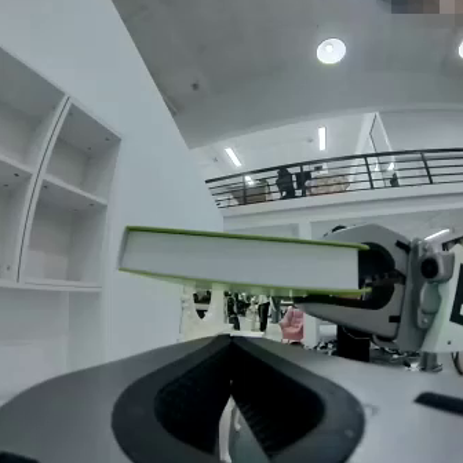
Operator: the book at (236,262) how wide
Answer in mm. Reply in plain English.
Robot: The true width of the book at (236,262) is 30 mm.
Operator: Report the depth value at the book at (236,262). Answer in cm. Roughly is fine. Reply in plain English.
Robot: From the lens, the book at (236,262) is about 11 cm away.
